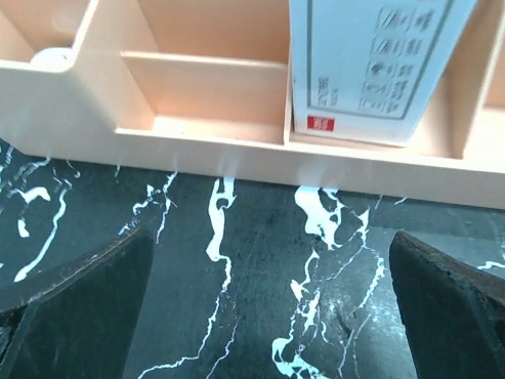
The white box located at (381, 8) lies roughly 87 millimetres from the fingertips.
